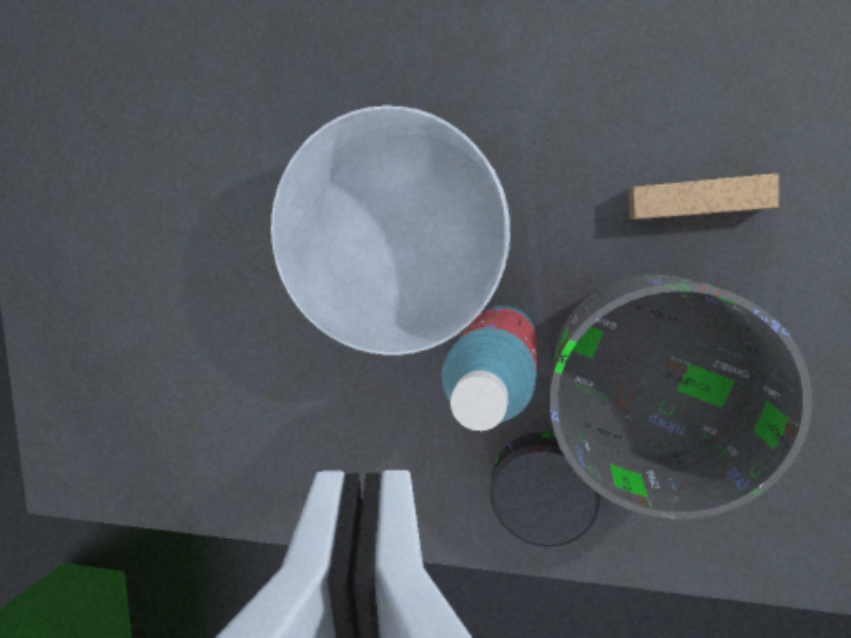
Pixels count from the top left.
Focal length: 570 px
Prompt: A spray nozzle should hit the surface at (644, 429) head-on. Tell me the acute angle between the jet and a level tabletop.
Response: Around 90 deg.

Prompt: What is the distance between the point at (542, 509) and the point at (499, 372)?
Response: Around 6.9 inches.

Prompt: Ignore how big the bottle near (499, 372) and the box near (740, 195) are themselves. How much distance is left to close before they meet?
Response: Around 4.2 inches.

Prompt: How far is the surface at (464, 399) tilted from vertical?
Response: Around 90 deg.

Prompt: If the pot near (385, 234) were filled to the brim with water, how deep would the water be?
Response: Around 2.7 inches.

